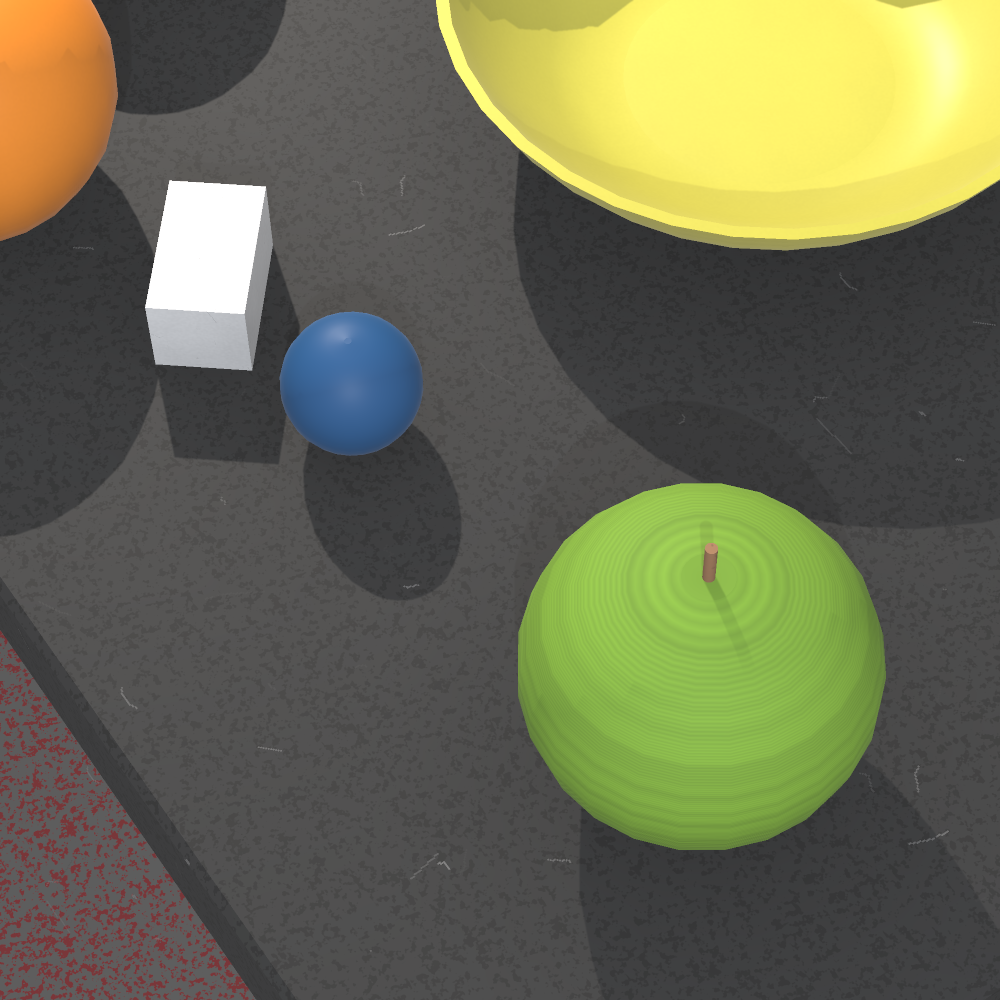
- Is the camera more than 100 cm away from the point at x=714, y=496? (Y/N)
- N
- Report the depth value at the block at x=209, y=275. (in centimeters)
- 65 cm
- In this picture, how far from the camera is the ball at x=351, y=383 in centimeters?
- 63 cm
- How far is the point at x=708, y=831 to the ball at x=351, y=383 in centimeters?
- 13 cm
- Give me the range from the camera to the point at x=708, y=831. (in centimeters)
- 56 cm
- So how far away from us is the point at x=722, y=481 in this picture in centimeters?
- 65 cm
